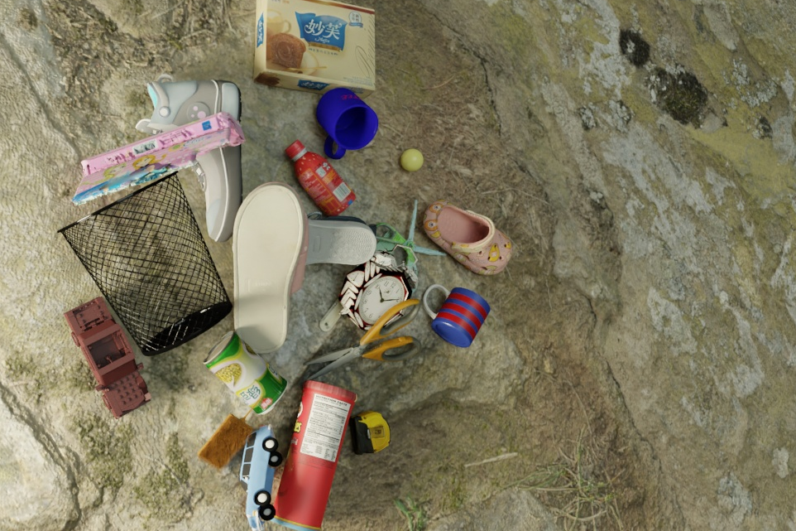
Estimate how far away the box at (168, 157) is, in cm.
105.8
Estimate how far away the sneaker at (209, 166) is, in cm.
116.8
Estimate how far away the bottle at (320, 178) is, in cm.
125.6
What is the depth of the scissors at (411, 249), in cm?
132.5
